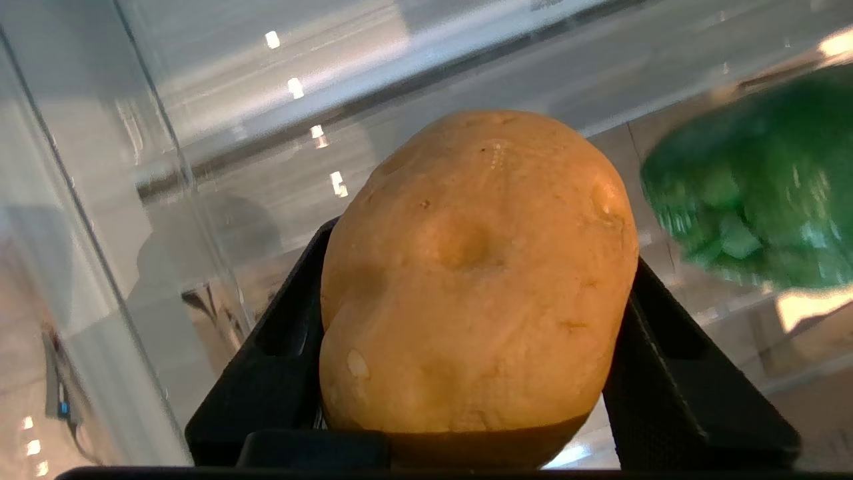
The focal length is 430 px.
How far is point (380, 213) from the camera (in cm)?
8.0
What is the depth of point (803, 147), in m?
0.123
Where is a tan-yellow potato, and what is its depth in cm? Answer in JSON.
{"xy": [476, 281], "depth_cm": 7.3}
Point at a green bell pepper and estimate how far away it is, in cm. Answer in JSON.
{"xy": [759, 186], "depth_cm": 12.9}
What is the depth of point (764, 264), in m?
0.144
